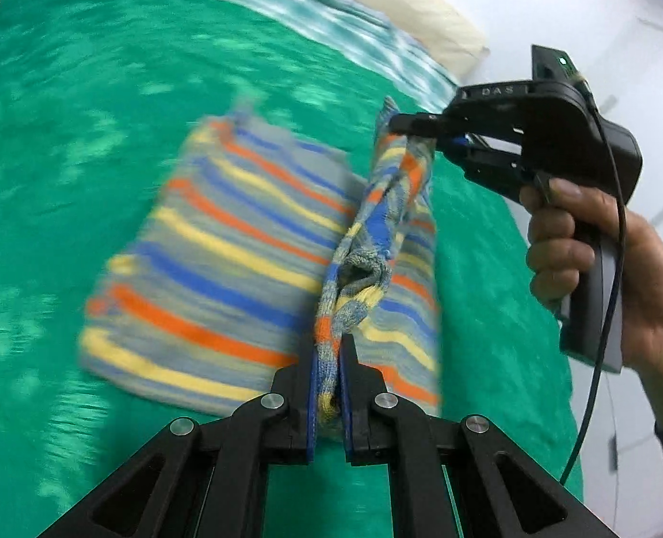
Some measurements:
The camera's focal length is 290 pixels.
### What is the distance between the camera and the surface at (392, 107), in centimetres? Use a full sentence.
Measured from the camera, the surface at (392, 107) is 22.6 cm away.

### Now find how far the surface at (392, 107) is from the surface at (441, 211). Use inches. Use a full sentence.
The straight-line distance between the surface at (441, 211) and the surface at (392, 107) is 9.0 in.

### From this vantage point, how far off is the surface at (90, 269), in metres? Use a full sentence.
The z-distance from the camera to the surface at (90, 269) is 0.125 m.

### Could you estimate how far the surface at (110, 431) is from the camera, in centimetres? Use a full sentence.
The surface at (110, 431) has a depth from the camera of 9.4 cm.

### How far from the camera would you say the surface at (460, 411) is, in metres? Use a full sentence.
In this image, the depth of the surface at (460, 411) is roughly 0.235 m.

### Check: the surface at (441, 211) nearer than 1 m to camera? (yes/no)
Yes.

